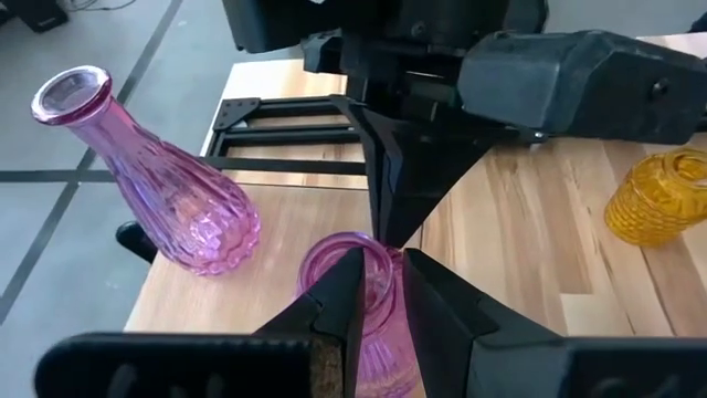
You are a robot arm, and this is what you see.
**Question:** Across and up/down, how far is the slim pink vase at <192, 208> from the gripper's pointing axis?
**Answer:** Left by 10.9 centimetres, down by 2.2 centimetres.

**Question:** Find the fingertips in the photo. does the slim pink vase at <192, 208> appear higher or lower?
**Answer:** Higher.

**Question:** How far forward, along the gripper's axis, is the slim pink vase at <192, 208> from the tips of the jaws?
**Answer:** 10.5 centimetres.

